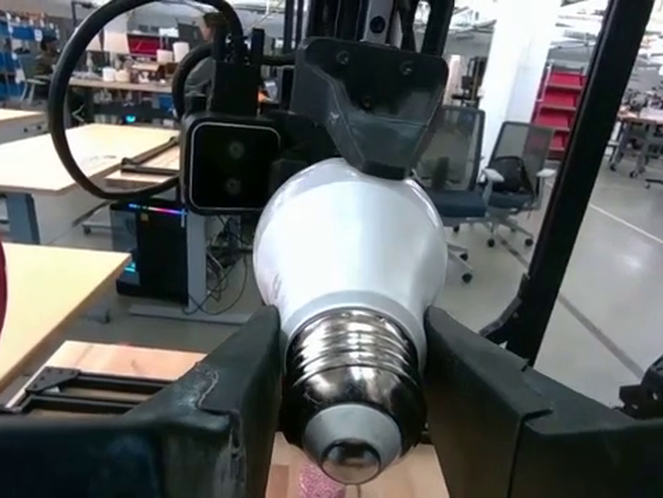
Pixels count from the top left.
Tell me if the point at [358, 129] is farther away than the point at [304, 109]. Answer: No
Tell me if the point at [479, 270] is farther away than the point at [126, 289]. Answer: Yes
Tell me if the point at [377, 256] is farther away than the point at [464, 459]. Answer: Yes
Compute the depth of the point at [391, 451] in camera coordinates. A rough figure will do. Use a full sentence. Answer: Looking through the camera, the point at [391, 451] is about 80 mm away.
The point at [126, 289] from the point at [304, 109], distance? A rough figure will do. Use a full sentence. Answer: The 3D distance between the point at [126, 289] and the point at [304, 109] comes to 2702 mm.
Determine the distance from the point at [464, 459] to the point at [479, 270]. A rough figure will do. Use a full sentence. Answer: From the point at [464, 459] to the point at [479, 270] it is 3537 mm.
